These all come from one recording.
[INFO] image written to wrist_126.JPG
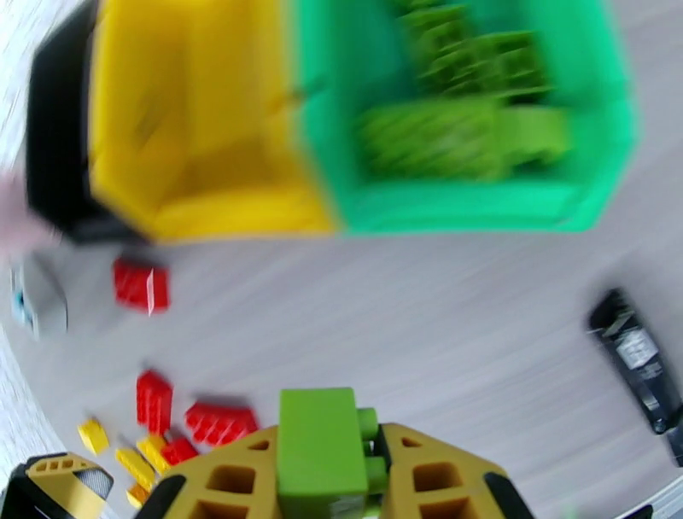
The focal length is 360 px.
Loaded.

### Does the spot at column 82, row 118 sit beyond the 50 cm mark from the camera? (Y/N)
N.

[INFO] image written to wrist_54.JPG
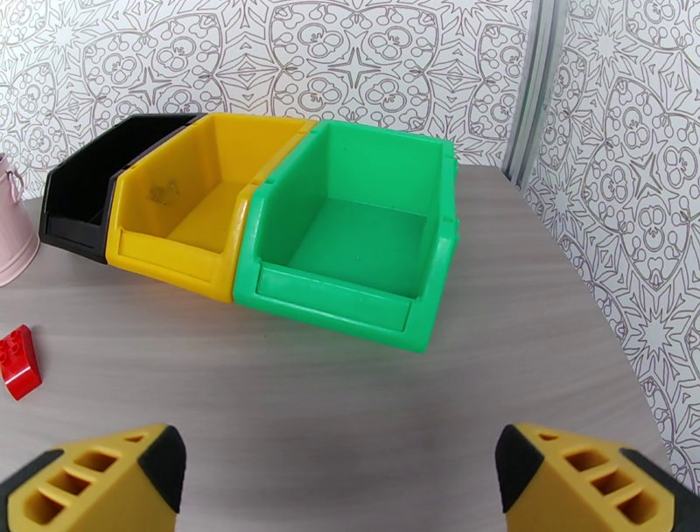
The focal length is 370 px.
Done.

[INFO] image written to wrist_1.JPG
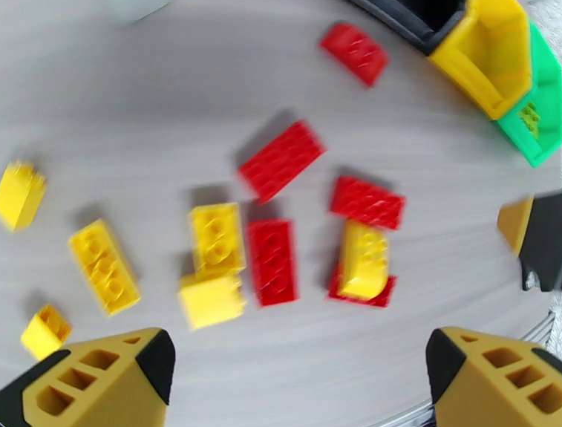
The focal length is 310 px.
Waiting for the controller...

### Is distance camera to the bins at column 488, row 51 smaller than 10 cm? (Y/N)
N.

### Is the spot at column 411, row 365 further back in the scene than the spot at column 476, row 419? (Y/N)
Y.

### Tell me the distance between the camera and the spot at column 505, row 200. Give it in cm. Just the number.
34.5

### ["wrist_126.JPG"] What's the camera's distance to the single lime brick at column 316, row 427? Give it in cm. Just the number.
7.4

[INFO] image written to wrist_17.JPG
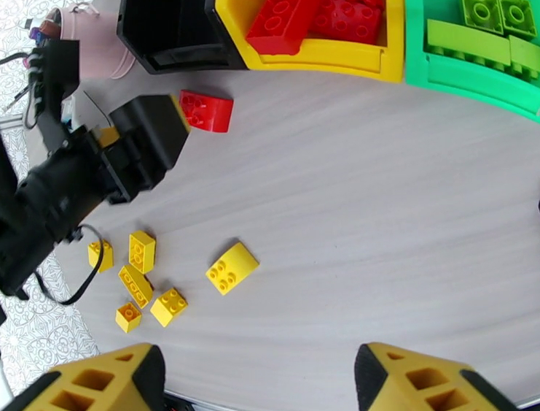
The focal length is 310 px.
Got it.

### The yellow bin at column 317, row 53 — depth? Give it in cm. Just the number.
18.7

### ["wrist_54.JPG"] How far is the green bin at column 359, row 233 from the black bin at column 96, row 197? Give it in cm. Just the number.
26.7

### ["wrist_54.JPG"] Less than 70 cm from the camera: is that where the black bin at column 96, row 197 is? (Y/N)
Y.

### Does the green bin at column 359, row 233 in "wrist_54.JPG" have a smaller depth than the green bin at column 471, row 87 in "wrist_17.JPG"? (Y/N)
N.

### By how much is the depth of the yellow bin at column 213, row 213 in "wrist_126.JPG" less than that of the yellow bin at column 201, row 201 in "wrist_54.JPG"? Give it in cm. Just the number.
16.8

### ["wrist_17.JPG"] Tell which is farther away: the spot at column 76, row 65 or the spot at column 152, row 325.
spot at column 152, row 325

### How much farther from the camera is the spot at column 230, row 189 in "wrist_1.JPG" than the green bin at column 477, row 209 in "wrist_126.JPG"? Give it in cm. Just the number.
9.7

